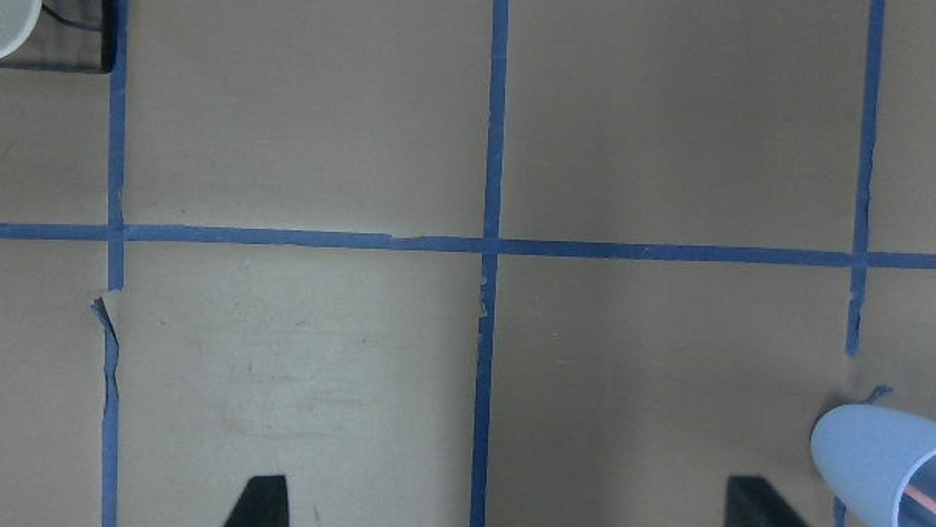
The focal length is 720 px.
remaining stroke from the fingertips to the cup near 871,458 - 22.7 centimeters.
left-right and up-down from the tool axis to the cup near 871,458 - Right: 22.1 centimeters / down: 9.1 centimeters.
